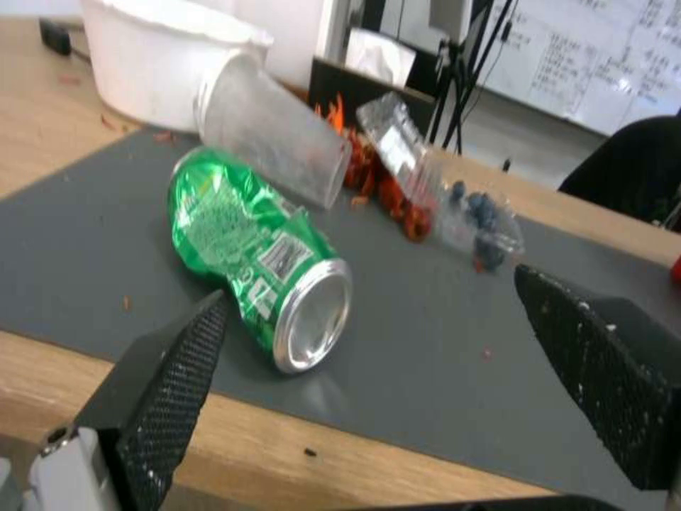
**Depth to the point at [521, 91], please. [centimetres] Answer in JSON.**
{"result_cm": 231.7}

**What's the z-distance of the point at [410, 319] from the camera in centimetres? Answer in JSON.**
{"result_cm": 26.5}

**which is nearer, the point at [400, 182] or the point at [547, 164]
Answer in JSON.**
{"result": "point at [400, 182]"}

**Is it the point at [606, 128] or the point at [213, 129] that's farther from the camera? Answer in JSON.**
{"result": "point at [606, 128]"}

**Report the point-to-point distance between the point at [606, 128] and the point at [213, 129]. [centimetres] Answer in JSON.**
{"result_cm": 291.1}

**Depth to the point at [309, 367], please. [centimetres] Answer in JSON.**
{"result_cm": 19.5}

